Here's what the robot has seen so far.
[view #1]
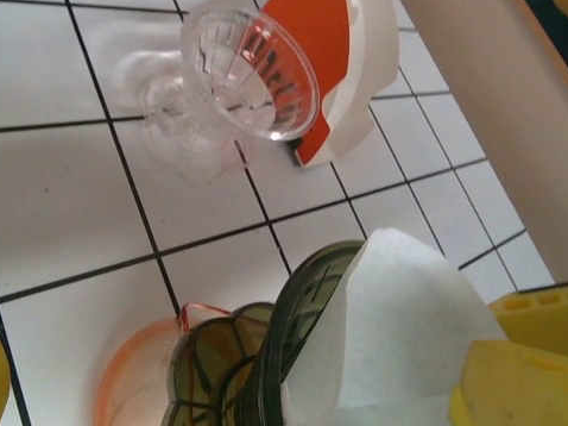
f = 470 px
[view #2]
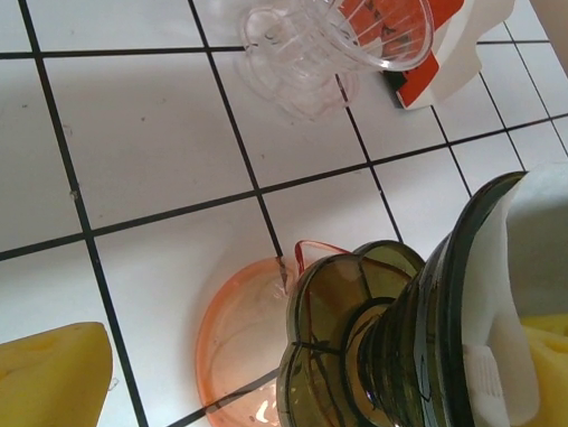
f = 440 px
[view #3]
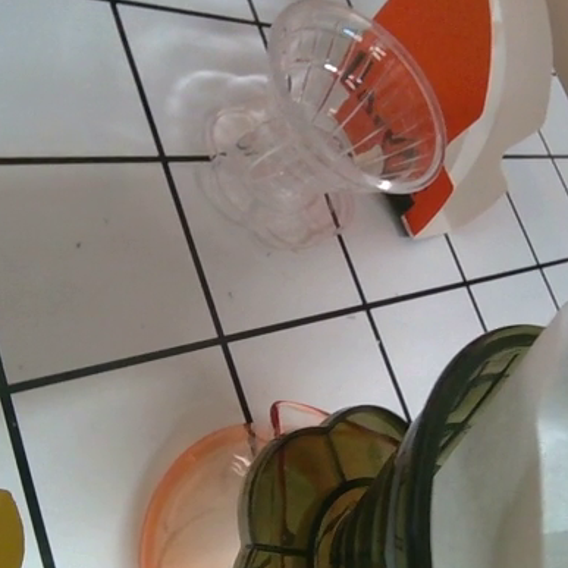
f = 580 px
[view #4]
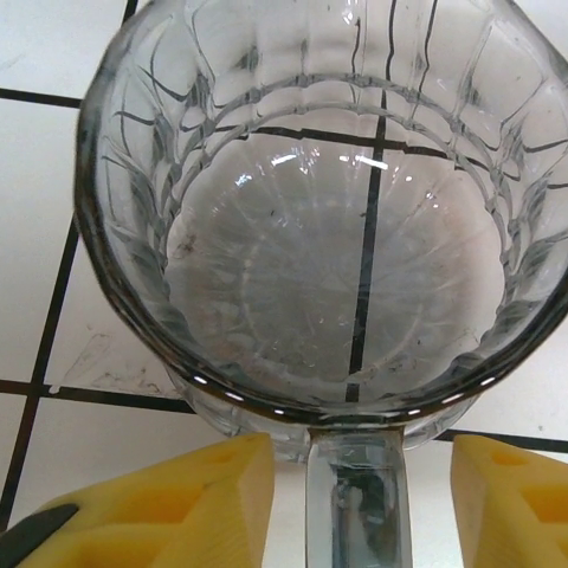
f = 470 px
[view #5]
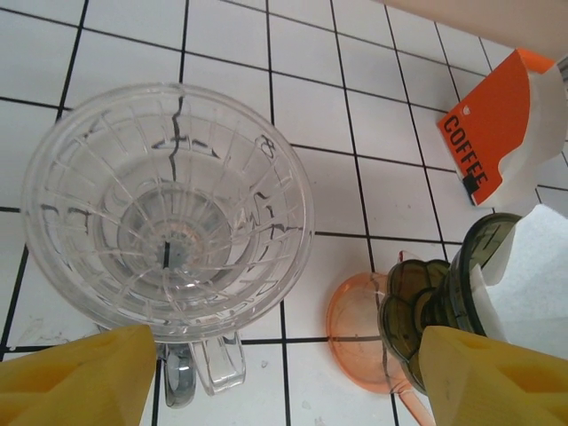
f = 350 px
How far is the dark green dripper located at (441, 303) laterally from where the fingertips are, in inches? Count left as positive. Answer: -3.6
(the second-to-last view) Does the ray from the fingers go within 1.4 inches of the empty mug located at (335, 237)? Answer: yes
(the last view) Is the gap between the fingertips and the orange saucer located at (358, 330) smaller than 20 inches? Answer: yes
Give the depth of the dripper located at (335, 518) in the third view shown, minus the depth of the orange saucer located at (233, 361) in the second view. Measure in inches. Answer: -2.2
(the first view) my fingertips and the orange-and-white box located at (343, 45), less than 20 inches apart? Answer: yes
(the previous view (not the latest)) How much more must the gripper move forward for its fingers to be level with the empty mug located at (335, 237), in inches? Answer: 3.3
